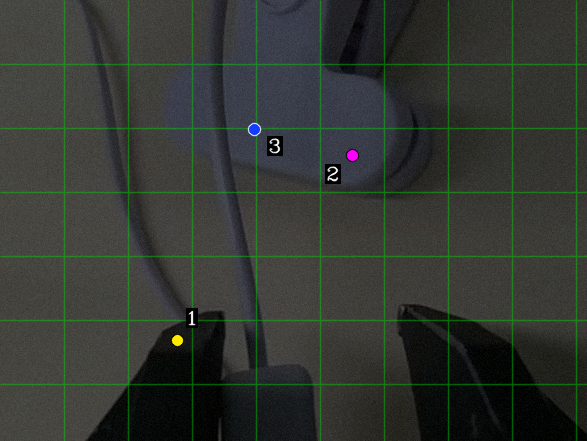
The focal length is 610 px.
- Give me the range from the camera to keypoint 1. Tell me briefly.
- Depth: 8.3 cm.
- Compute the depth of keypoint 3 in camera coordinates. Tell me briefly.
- The depth is 15.8 cm.
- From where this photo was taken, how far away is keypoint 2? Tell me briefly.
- Approximately 14.0 cm.
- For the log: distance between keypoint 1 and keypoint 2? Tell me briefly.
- Around 7.2 cm, point to point.
